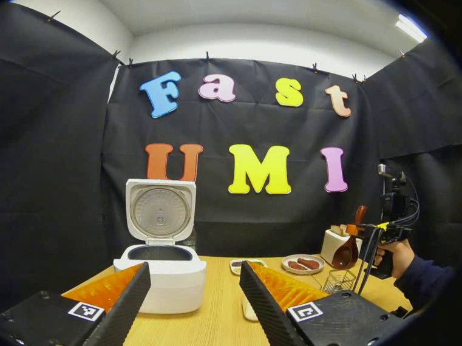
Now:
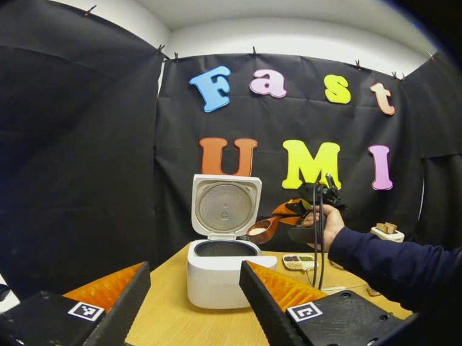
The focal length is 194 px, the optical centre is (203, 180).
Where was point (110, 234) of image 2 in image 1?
[58, 240]
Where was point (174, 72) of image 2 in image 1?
[126, 78]
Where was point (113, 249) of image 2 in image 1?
[63, 255]
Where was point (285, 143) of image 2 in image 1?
[232, 148]
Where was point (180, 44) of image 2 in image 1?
[138, 49]
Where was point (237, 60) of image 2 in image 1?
[189, 65]
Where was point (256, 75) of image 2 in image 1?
[206, 80]
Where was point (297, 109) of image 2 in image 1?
[245, 113]
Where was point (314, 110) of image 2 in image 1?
[262, 114]
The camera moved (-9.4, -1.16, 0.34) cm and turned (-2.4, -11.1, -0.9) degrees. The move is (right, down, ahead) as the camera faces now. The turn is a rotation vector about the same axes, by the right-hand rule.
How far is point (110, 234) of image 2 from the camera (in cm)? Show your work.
In image 1: (58, 240)
Lens distortion: too large to triangulate
Depth: about 77.3 cm
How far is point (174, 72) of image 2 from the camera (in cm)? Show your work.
In image 1: (126, 78)
Lens distortion: too large to triangulate
Depth: about 105.8 cm
